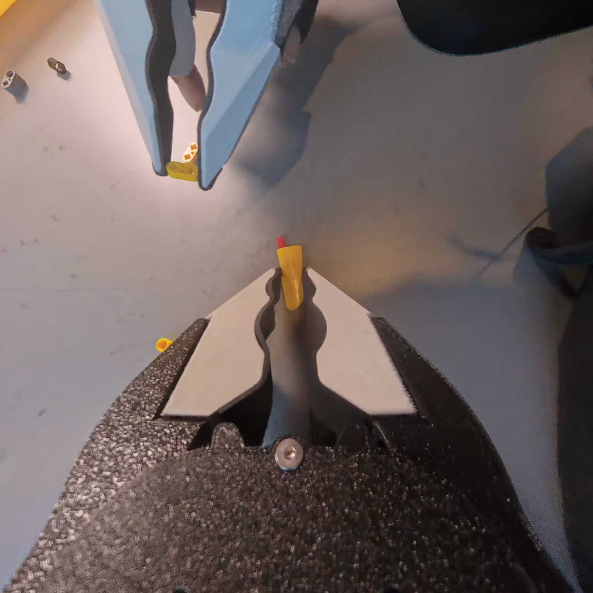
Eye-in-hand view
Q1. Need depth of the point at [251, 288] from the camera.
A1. Depth: 114 mm.

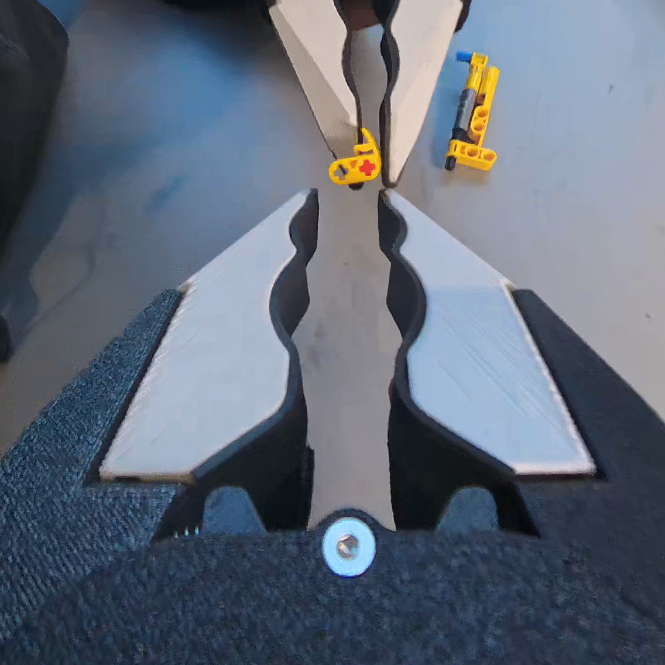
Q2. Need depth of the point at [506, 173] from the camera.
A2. Depth: 216 mm.

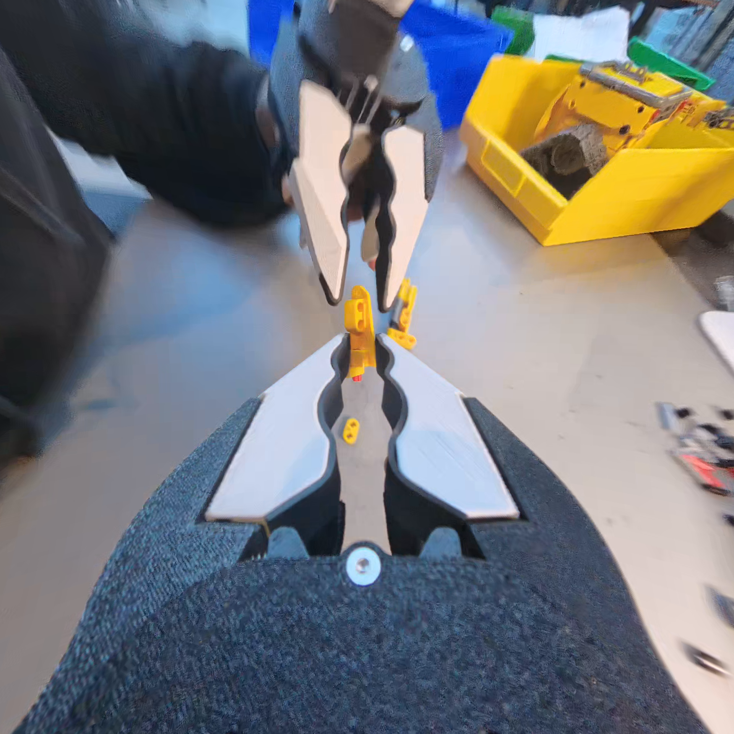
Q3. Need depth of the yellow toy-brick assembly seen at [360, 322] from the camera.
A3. Depth: 145 mm.

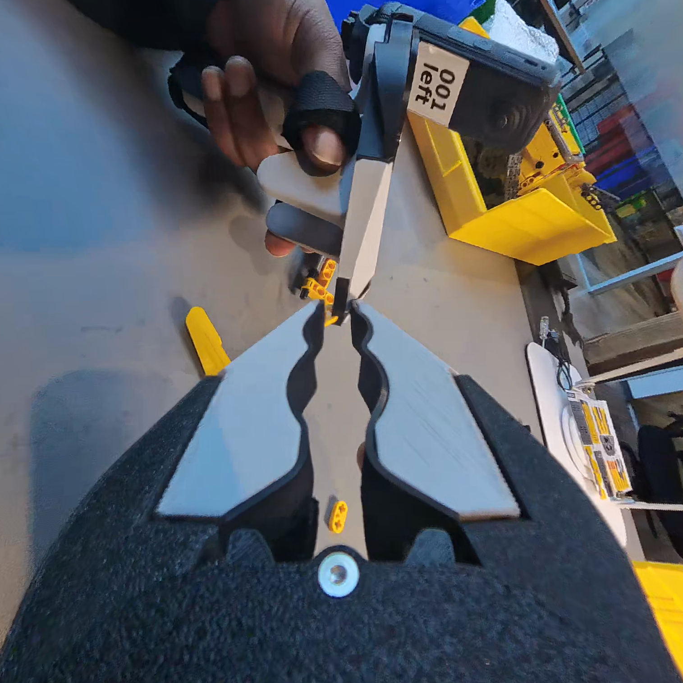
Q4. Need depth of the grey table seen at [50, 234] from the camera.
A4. Depth: 155 mm.

